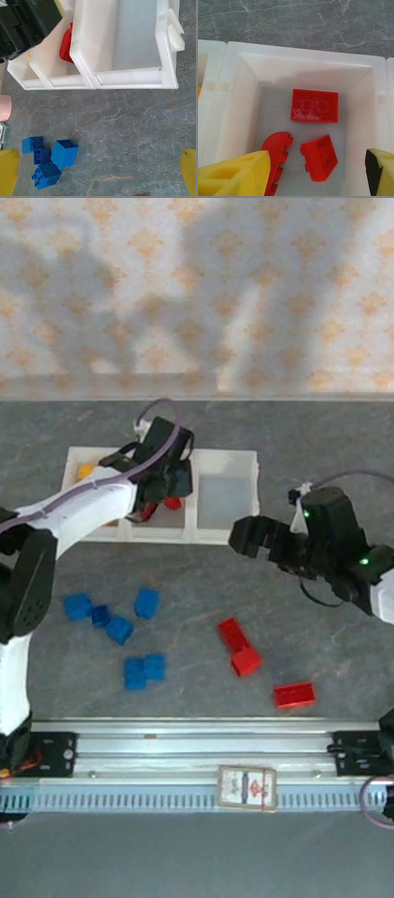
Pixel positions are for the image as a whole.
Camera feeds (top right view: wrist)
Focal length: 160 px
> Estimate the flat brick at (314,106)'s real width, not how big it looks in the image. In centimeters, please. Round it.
Around 3 centimeters across.
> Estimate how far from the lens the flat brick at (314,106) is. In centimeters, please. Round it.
It's roughly 16 centimeters from the lens.
